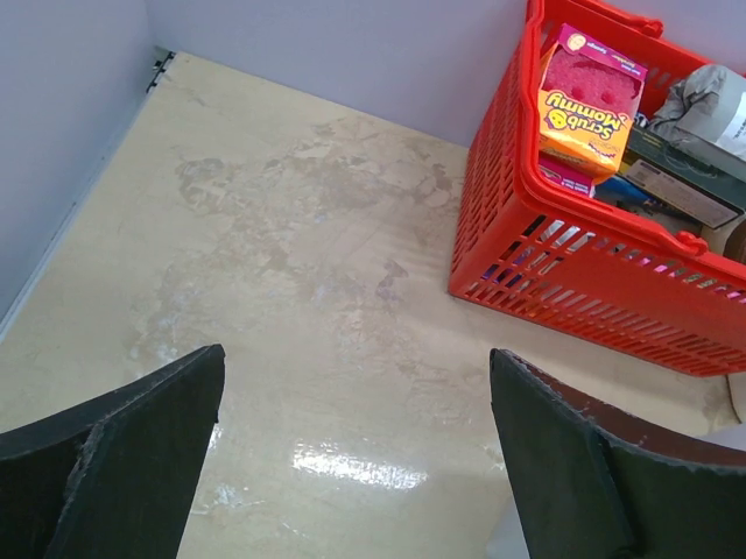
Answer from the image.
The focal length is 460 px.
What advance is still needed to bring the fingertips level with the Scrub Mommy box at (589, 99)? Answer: 360 millimetres.
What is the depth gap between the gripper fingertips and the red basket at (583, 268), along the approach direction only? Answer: 218 millimetres.
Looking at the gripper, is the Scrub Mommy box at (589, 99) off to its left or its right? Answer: Right.
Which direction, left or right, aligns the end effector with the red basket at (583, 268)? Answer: Right.
